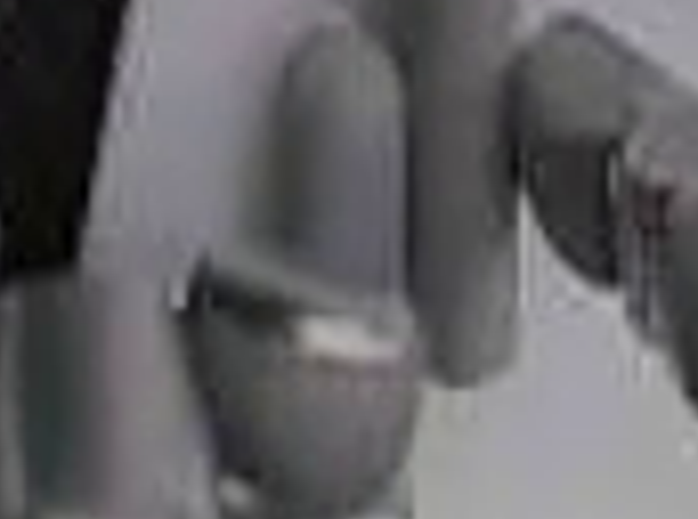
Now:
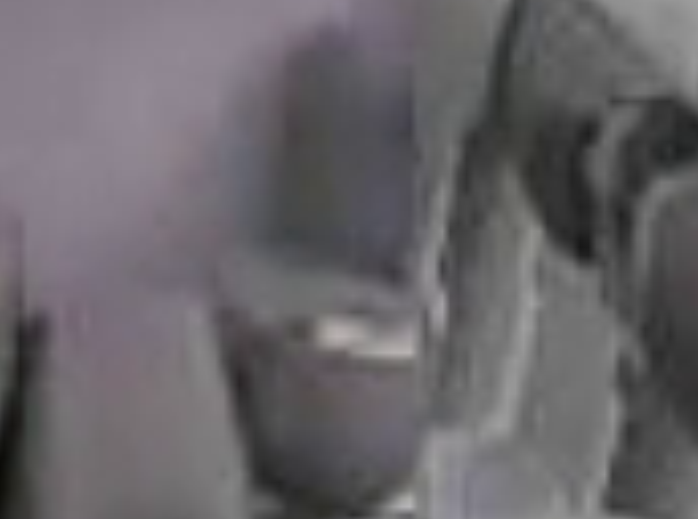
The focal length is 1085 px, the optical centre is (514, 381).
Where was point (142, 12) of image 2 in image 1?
out of view
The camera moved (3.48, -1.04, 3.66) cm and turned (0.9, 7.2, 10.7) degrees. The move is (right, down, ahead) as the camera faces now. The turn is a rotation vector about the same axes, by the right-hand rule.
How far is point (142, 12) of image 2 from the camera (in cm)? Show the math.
In image 1: out of view, so can't triangulate
Depth: about 11.3 cm
